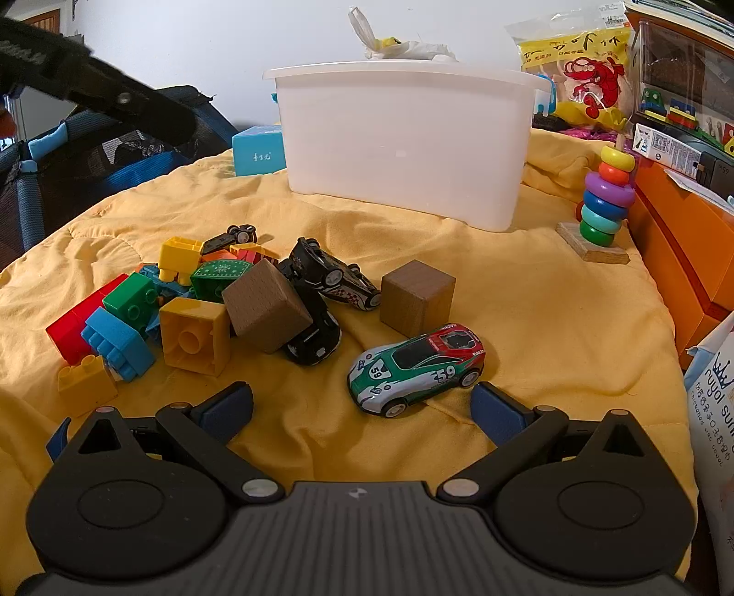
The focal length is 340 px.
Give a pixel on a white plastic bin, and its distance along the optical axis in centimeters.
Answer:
(404, 151), 25.8 centimeters

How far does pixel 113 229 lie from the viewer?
27.1cm

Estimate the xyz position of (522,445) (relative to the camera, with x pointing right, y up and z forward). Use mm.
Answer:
(37, -32, 69)

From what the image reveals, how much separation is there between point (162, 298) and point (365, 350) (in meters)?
0.120

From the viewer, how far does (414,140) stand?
0.249 m

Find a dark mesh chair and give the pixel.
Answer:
(68, 174)

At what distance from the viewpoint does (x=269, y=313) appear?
13.8 cm

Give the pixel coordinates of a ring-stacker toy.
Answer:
(605,202)

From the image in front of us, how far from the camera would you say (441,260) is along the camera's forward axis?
0.222m

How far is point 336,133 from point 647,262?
0.312 m

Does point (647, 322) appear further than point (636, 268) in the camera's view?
No

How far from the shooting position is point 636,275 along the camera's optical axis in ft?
0.679

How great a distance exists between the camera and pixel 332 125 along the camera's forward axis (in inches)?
10.69

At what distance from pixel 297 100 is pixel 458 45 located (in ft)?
1.728

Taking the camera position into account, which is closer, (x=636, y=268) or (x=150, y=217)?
(x=636, y=268)

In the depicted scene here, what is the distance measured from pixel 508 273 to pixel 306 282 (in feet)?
0.436

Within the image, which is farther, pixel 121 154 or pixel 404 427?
pixel 121 154

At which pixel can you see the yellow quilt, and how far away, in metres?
(528,321), 0.170 metres

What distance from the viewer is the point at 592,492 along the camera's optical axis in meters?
0.045

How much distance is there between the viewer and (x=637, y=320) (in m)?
0.160

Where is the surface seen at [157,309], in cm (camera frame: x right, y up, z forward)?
(-11.7, -0.1, 17.0)
